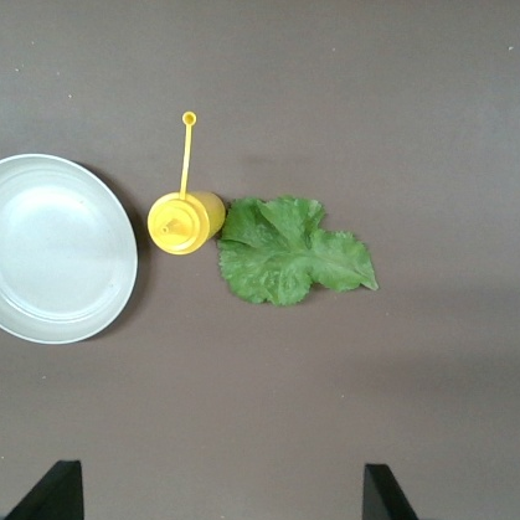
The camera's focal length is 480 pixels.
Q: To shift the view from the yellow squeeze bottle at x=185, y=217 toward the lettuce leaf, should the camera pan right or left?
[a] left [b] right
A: [b] right
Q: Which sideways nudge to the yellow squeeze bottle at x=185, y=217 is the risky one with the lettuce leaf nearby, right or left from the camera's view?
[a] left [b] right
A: [b] right
